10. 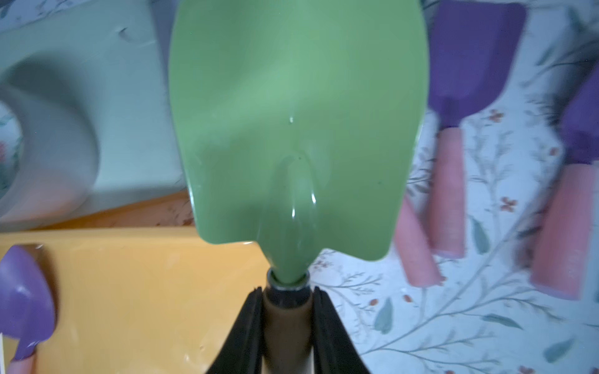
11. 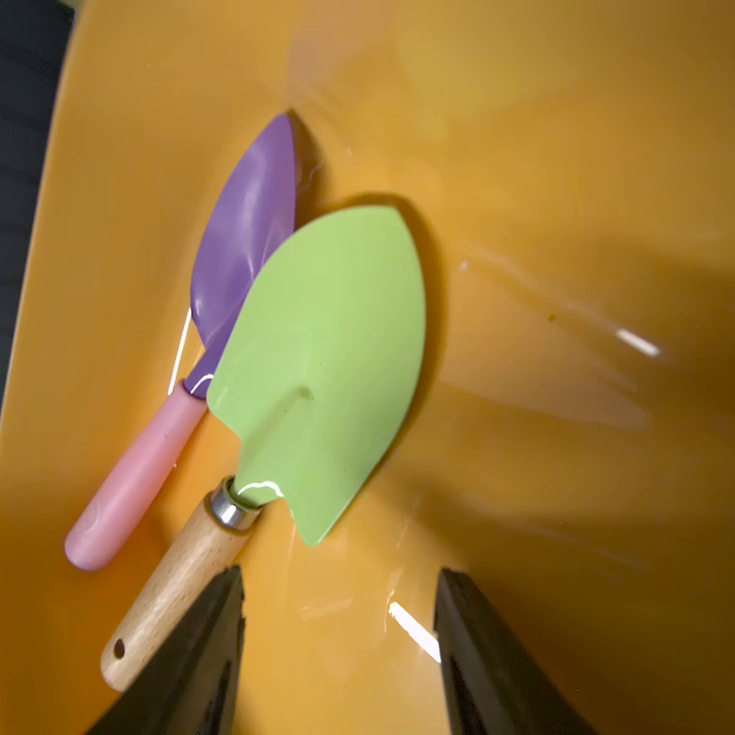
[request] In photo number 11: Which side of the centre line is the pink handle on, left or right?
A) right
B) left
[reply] B
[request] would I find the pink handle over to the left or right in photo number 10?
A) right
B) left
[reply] A
